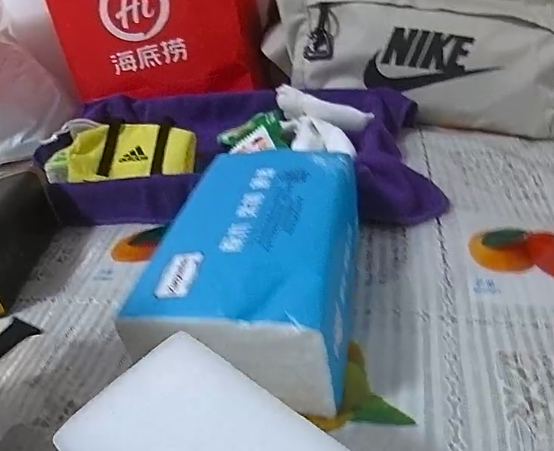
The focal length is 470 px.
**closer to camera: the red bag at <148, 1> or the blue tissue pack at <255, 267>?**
The blue tissue pack

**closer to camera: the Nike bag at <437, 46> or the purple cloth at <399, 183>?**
The purple cloth

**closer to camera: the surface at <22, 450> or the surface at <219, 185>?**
The surface at <22, 450>

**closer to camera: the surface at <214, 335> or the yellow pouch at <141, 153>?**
The surface at <214, 335>

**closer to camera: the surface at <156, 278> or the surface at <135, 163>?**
The surface at <156, 278>

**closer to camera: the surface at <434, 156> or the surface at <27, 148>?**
The surface at <434, 156>

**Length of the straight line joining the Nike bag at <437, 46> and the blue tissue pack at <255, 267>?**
35.3 cm

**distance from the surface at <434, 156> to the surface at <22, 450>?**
37.7 cm

